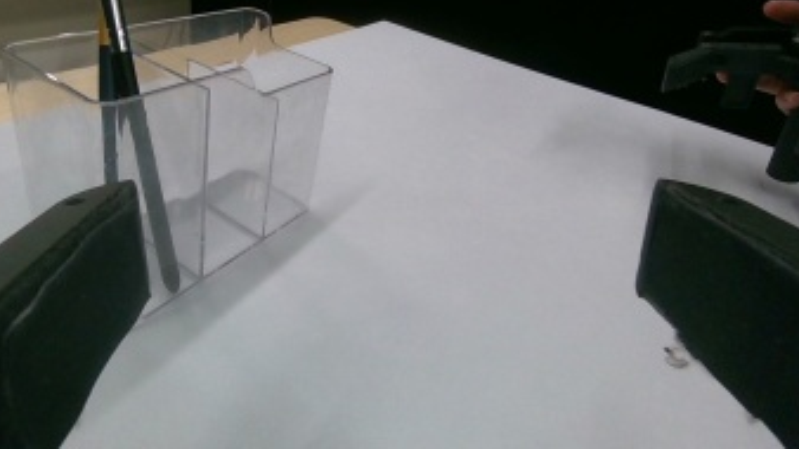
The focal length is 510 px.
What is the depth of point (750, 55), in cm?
35.8
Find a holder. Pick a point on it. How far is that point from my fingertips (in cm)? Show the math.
Where the fingertips would meet: pixel (384, 199), depth ≈ 11.4 cm
Holder: pixel (221, 126), depth ≈ 19.9 cm
Forward = object depth − fingertip depth = 19.9 − 11.4 = 8.5 cm
Right of the fingertips ≈ -5.6 cm
Down from the fingertips ≈ -2.3 cm
Distance = √(forward² + right² + down²) = √(8.5² + (-5.6)² + (-2.3)²) = 10.4 cm
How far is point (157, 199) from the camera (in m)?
0.186
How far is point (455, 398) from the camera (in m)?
0.202
